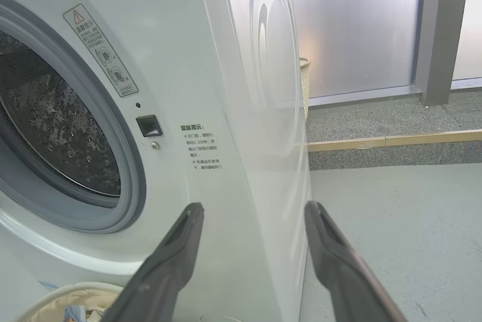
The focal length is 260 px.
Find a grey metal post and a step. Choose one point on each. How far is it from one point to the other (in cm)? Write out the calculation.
Grey metal post: at (428, 71), depth ≈ 90.6 cm
Step: at (470, 112), depth ≈ 86.1 cm
Gap in the image plane ≈ 19.4 cm
Depth gap = 90.6 - 86.1 = 4.5 cm
Straight-line distance = √(gap in the image plane² + depth gap²) = √(19.4² + 4.5²) = 19.9 cm
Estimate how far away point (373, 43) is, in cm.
99.5
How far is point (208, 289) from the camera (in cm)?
38.1
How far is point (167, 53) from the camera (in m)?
0.194
